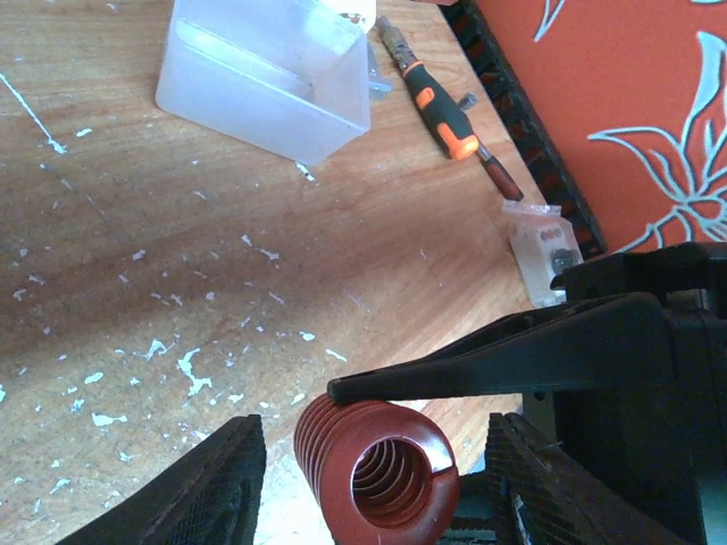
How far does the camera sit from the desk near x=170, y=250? 11.2 inches
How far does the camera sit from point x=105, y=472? 8.9 inches
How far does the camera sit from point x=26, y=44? 10.6 inches
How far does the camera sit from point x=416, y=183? 18.2 inches
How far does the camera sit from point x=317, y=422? 4.1 inches
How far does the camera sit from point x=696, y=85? 21.6 inches
